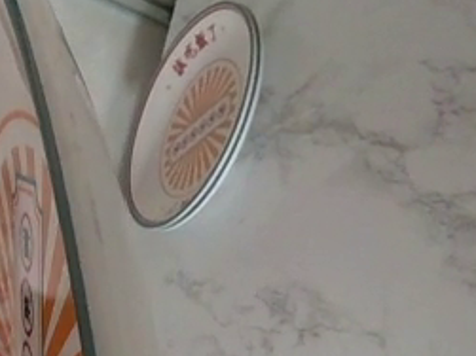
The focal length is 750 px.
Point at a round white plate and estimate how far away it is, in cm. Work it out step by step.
Location: (196, 110)
Edges: (151, 226), (239, 7)
Apparent size = √((239 - 151)² + (226 - 7)²) = 236 px
Physical size ≈ 19.4 cm
Depth = focal length · physical size / apparent size = 750 · 19.4 / 236 = 61.7 cm
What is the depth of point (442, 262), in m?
0.378
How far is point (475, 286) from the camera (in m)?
0.357
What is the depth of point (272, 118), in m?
0.563
